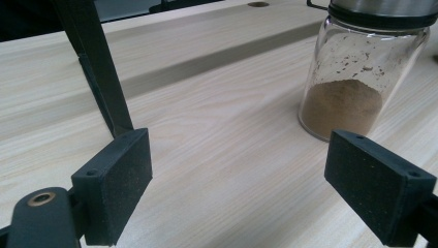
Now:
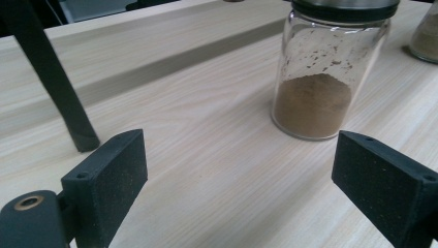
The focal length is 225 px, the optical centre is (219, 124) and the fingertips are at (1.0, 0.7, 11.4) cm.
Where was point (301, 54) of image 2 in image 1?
[331, 59]
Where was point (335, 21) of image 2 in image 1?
[372, 27]
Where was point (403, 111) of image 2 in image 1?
[434, 120]
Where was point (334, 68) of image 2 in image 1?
[364, 74]
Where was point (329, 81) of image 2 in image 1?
[358, 86]
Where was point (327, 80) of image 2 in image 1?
[357, 85]
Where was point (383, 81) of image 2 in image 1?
[413, 89]
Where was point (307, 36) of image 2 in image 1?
[339, 42]
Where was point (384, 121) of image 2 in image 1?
[414, 129]
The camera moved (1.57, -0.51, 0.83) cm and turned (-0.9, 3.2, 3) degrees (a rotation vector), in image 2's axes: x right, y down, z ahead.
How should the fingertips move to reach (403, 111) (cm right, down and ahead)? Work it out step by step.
Same point in image 1: (434, 120)
Lens distortion: small
Corrected for the turn = (434, 120) rotated by (0.9, -3.2, -3) degrees = (411, 106)
Shift in x = 411 − 403 = 8 px, too small to triangulate
Depth by eye ≈ 22.8 cm
Right of the camera ≈ 18.9 cm
Down from the camera ≈ -1.4 cm
From the fingertips = (right, down, depth) − fingertips = (18.9, -1.4, 22.8) − (1.0, 0.7, 11.4) = (17.9, -2.1, 11.4) cm
Is that point where the fingertips would close? no
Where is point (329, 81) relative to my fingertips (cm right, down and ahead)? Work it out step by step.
Same point in image 1: (358, 86)
Lens distortion: small, but the shift is too small to rely on once the turn is undone
Depth by eye ≈ 16.0 cm
Right of the camera = (x − centre x) × depth ÷ focal length = (329 − 219) × 16.0 ÷ 225 = 7.8 cm
Down from the camera = (y − centre y) × depth ÷ focal length = (81 − 124) × 16.0 ÷ 225 = -3.1 cm
From the fingertips = (right, down, depth) − fingertips = (7.8, -3.1, 16.0) − (1.0, 0.7, 11.4) = (6.8, -3.8, 4.6) cm
Is that point where the fingertips would close? no
